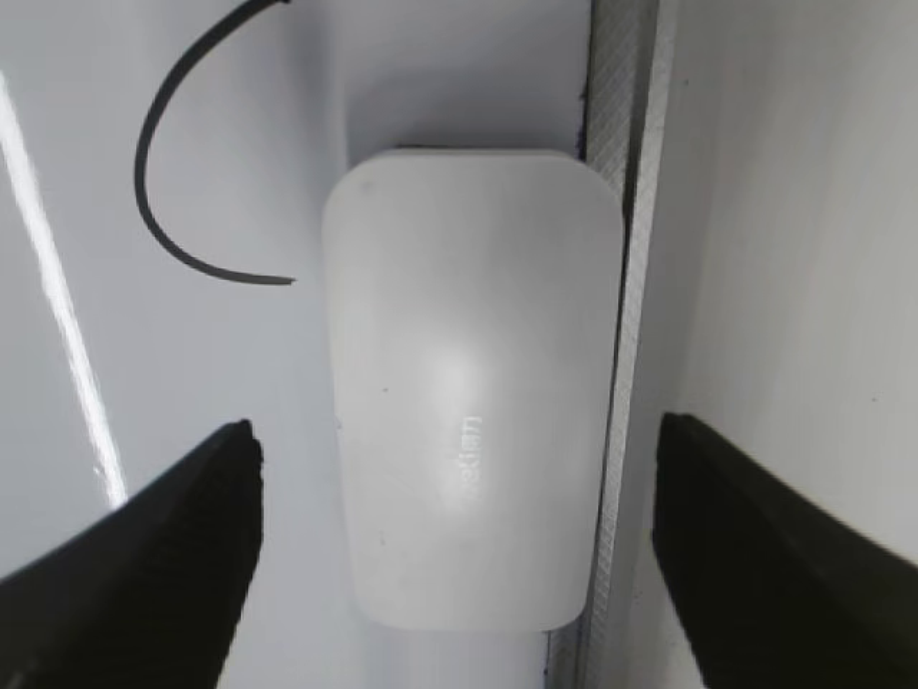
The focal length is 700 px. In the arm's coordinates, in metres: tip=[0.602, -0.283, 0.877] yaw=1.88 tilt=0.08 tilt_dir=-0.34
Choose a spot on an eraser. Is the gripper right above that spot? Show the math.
Eraser: pixel (466, 388)
Spot straight below the gripper: (459, 368)
Gap right in the picture: about 0.001 m
Gap up in the picture: about -0.006 m
Picture right, in the arm's axes = (cos(yaw), sin(yaw)) = (cos(1.88), sin(1.88)) = (-0.304, 0.953)
Picture up, in the arm's axes = (-sin(yaw), cos(yaw)) = (-0.953, -0.304)
Move = gap right * picture right + gap up * picture up = 0.001 * (-0.304, 0.953) + (-0.006) * (-0.953, -0.304) = (0.005, 0.003) m
New position = tip + move = (0.602, -0.283) + (0.005, 0.003) = (0.607, -0.280) m
Length of the move = sqrt(0.005^2 + 0.003^2) = 0.006 m
Lined up (within 0.02 m)? 0.006 < 0.02, so yes
